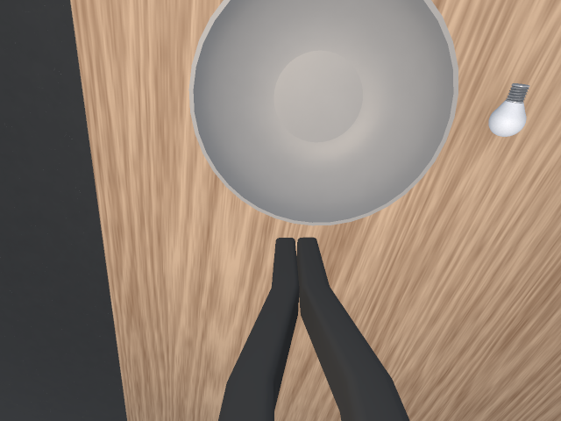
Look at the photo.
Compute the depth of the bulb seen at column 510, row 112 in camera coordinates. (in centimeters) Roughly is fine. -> Roughly 24 cm.
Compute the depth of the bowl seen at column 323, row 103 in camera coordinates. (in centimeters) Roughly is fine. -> Roughly 27 cm.
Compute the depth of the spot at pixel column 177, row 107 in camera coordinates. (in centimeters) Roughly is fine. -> Roughly 29 cm.
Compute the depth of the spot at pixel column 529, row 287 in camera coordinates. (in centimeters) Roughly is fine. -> Roughly 35 cm.
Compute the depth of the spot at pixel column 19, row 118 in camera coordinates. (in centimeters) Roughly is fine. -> Roughly 97 cm.
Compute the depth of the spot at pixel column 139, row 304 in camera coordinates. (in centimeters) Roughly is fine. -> Roughly 42 cm.
